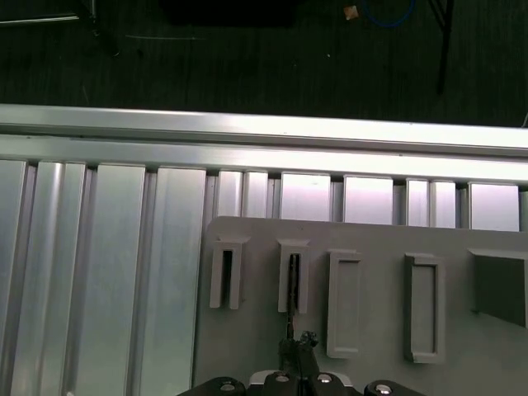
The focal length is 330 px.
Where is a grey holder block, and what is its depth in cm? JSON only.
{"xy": [424, 308], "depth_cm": 18.3}
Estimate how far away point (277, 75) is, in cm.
103.2
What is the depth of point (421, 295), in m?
0.184
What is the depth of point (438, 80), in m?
1.037
